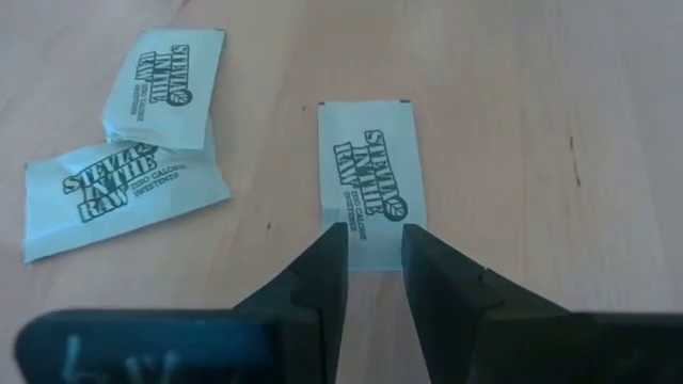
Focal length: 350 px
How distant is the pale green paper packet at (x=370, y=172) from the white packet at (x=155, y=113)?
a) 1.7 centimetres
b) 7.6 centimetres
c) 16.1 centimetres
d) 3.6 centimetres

b

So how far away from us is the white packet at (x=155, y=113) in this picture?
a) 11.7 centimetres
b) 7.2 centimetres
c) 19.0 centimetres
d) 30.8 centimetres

a

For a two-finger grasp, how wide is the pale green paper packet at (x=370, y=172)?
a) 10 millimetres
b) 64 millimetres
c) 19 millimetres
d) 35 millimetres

d

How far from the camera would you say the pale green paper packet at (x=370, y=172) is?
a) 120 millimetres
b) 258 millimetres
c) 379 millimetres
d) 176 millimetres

a

